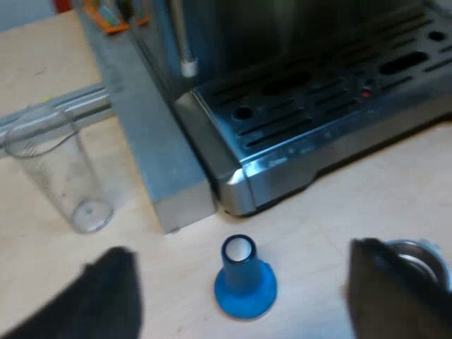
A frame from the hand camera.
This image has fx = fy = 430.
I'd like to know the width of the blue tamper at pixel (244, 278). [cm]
4.7 cm.
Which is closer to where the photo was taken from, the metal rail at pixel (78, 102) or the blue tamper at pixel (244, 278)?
The blue tamper.
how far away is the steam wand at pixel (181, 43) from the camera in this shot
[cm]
38.9 cm.
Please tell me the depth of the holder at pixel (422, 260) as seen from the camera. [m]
0.322 m.
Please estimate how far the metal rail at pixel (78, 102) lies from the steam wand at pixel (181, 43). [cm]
16.3 cm.
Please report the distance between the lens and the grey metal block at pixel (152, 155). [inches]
15.3 in.
